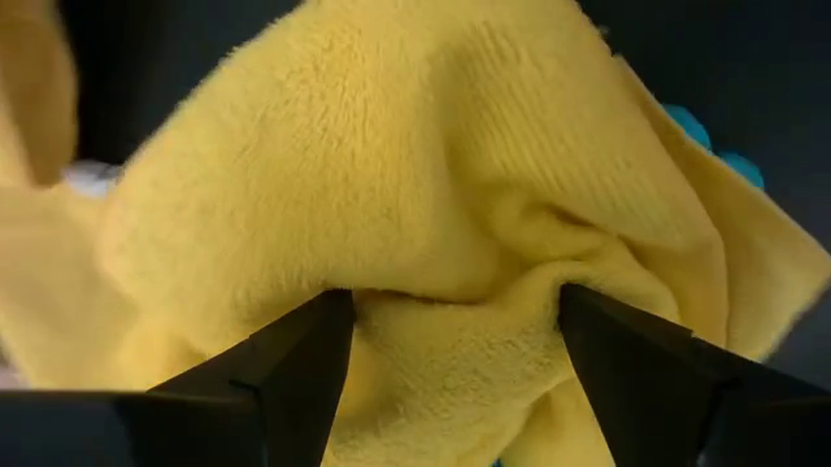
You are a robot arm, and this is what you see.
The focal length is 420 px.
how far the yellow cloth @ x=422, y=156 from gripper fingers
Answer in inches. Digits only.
1.7
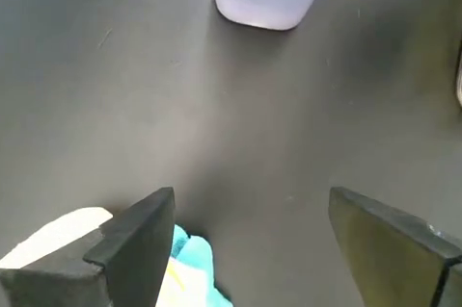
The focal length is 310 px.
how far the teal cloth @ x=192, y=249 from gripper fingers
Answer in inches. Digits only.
5.7
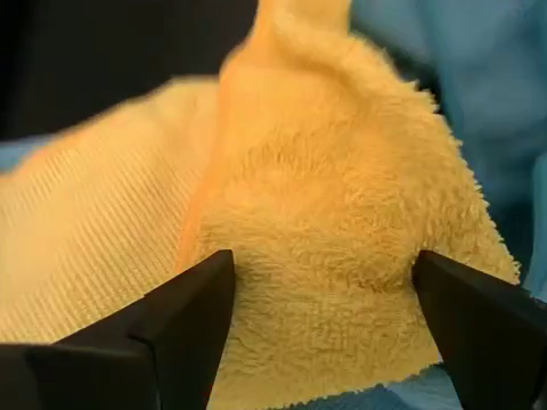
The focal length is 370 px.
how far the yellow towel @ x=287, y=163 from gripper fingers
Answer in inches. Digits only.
1.4
